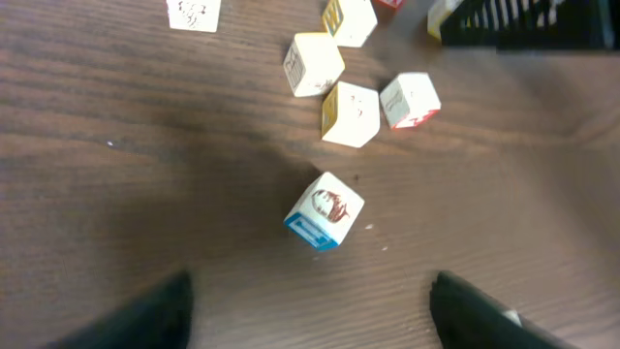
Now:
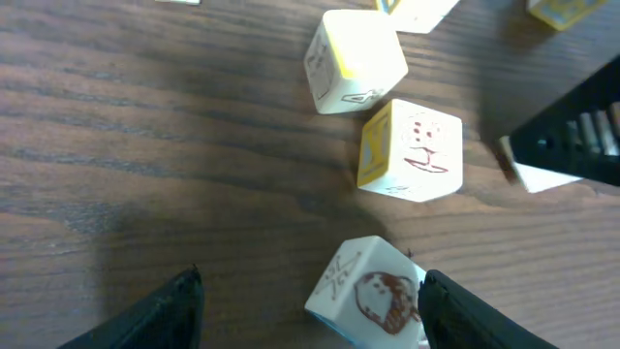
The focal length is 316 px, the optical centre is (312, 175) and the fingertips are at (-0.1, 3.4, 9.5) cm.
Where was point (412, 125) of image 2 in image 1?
[349, 96]
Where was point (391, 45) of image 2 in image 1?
[334, 51]
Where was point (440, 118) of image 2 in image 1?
[365, 92]
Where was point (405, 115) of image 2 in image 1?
[345, 91]
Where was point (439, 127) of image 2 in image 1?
[365, 98]
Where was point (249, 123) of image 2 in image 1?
[253, 102]
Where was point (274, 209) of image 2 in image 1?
[273, 150]
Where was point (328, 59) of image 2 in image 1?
[299, 61]
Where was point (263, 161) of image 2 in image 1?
[263, 123]
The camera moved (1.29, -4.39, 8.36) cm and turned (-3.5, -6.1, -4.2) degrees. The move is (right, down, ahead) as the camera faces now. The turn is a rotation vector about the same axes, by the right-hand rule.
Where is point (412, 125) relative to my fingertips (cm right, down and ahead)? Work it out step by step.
In image 1: (349, 96)
Lens distortion: small
Corrected for the turn = (349, 96) rotated by (3.5, 6.1, 4.2) degrees = (391, 78)
Disparity in y = 78 - 125 = -47 px
Pixels from centre = 78 - 175 = -97 px
Depth = (focal length * move down - pixels from centre * move ahead) / disparity = (316 * (-4.39) - (-97) * 8.36) / (-47) = (-1387.24 - (-810.92)) / (-47) = -576.32 / (-47) = 12.3 cm
Right of the camera = (x - centre x) * depth / focal length = (412 - 312) * 12.3 / 316 = 3.9 cm
Down from the camera = (y - centre y) * depth / focal length = (125 - 175) * 12.3 / 316 = -1.9 cm
Offset = (right, down, depth) - fingertips = (3.9, -1.9, 12.3) - (-0.1, 3.4, 9.5) = (4.0, -5.3, 2.8) cm
Between the fingers? no
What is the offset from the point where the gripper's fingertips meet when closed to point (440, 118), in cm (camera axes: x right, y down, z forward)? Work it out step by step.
In image 1: (365, 92)
Lens distortion: small
Corrected for the turn = (365, 92) rotated by (3.5, 6.1, 4.2) degrees = (409, 74)
Disparity in y = 74 - 118 = -44 px
Pixels from centre = 74 - 175 = -101 px
Depth = (focal length * move down - pixels from centre * move ahead) / disparity = (316 * (-4.39) - (-101) * 8.36) / (-44) = (-1387.24 - (-844.36)) / (-44) = -542.88 / (-44) = 12.3 cm
Right of the camera = (x - centre x) * depth / focal length = (440 - 312) * 12.3 / 316 = 5.0 cm
Down from the camera = (y - centre y) * depth / focal length = (118 - 175) * 12.3 / 316 = -2.2 cm
Offset = (right, down, depth) - fingertips = (5.0, -2.2, 12.3) - (-0.1, 3.4, 9.5) = (5.1, -5.6, 2.8) cm
Between the fingers? no
